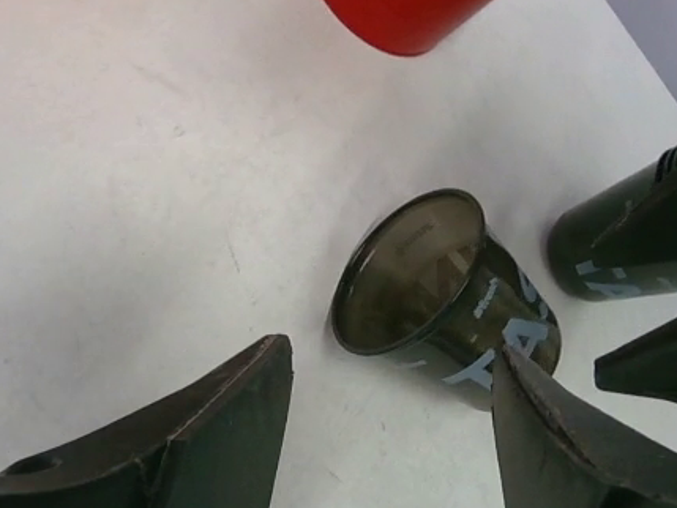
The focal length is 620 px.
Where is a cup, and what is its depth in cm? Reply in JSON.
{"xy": [436, 259], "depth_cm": 29.9}
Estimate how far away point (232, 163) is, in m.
0.29
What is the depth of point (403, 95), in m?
0.37
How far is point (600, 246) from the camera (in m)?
0.30
